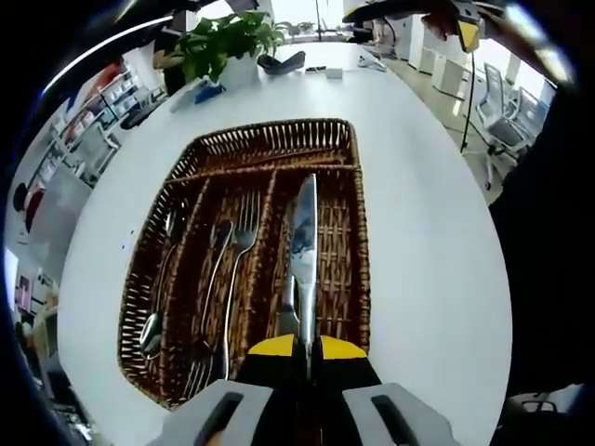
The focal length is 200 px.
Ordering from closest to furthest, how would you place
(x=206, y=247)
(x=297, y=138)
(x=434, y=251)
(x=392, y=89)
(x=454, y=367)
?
(x=454, y=367) → (x=434, y=251) → (x=206, y=247) → (x=297, y=138) → (x=392, y=89)

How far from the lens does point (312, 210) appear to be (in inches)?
5.54

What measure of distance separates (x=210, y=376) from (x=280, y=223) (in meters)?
0.179

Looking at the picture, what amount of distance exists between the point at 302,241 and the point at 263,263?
0.168ft

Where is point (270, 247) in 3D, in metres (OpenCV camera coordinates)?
(-0.035, 0.006, 0.181)

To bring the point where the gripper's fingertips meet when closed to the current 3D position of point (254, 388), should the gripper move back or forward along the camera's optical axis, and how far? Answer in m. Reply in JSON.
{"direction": "back", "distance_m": 0.069}

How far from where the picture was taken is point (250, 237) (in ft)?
0.664

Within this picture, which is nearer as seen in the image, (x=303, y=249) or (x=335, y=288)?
(x=303, y=249)

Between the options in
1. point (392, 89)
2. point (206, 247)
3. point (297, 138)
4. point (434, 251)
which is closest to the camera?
point (434, 251)

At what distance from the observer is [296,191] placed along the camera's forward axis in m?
0.214

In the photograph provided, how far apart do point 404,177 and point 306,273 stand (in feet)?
0.659

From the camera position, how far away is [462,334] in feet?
0.448

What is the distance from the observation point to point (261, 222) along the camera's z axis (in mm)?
165

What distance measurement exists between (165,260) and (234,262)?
104 millimetres

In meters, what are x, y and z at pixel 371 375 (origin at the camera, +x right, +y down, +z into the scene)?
(0.026, 0.056, 0.064)

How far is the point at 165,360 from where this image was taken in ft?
0.395

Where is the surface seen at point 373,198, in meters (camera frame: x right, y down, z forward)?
(0.078, -0.050, 0.220)

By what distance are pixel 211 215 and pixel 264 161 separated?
108 mm

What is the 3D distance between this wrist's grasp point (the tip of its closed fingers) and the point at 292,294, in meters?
0.051

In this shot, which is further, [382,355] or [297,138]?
[297,138]

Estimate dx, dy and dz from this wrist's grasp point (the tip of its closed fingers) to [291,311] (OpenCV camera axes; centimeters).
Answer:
(-1.2, 1.3, 4.2)

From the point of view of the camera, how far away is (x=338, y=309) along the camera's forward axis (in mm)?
165

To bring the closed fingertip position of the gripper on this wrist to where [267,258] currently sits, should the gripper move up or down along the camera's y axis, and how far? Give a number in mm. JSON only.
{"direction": "up", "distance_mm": 34}

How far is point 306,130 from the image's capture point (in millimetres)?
240

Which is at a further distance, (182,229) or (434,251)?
(182,229)

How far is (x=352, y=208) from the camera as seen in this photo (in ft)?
0.596

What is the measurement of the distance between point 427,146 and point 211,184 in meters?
0.336
